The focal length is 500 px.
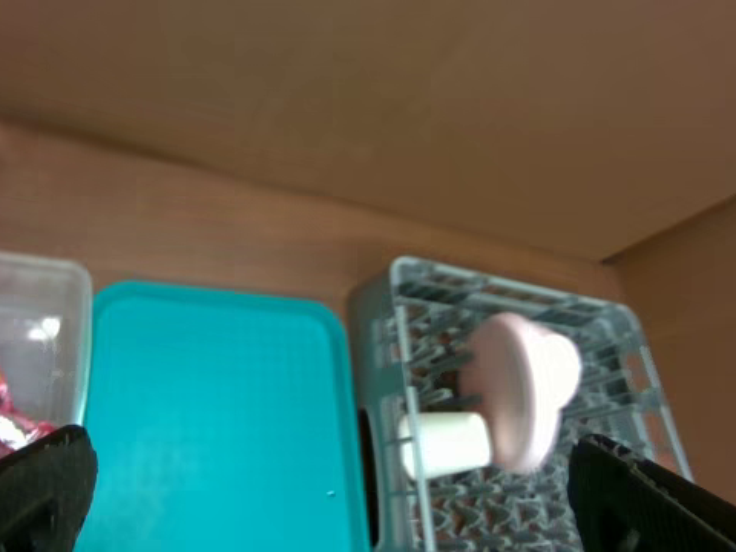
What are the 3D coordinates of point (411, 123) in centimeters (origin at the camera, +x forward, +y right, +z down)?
(62.7, 5.3, -19.0)

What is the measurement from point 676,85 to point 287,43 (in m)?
0.472

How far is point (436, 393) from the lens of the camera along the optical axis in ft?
2.196

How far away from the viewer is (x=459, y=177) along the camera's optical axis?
74.7 cm

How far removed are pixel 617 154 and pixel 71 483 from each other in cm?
80.7

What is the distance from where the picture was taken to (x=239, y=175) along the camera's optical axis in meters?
0.679

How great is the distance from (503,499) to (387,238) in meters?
0.402

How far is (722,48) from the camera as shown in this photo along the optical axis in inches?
22.79

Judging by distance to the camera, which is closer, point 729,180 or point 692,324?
point 729,180

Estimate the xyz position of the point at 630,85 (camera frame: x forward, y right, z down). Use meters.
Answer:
(0.613, 0.313, -0.228)

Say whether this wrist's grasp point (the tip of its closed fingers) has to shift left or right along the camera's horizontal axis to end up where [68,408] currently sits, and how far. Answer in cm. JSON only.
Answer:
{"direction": "left", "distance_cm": 27.0}

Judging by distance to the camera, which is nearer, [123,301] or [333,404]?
[123,301]

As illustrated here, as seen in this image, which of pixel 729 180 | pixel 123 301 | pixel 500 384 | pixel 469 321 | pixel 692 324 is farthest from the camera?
pixel 692 324

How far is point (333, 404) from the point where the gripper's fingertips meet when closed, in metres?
0.529

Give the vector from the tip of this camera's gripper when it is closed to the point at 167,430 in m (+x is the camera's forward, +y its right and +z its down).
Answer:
(0.397, -0.196, 0.123)

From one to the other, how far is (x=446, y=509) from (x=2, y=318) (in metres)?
0.528

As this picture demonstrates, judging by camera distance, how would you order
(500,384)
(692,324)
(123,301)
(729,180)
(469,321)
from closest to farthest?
(123,301), (500,384), (469,321), (729,180), (692,324)

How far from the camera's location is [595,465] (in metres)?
0.090

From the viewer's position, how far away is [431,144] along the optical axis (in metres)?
0.671

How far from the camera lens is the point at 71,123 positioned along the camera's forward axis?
55.3 centimetres

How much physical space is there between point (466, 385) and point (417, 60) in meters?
0.396

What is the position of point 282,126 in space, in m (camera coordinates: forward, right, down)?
(0.604, -0.105, -0.183)

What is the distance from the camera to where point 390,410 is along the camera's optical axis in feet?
1.888

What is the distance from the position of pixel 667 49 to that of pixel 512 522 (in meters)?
0.589

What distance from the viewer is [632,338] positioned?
0.853m

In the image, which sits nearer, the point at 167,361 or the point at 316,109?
the point at 167,361

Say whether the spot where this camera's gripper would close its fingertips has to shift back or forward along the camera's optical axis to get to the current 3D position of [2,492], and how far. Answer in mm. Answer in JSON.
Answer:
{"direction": "back", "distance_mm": 29}
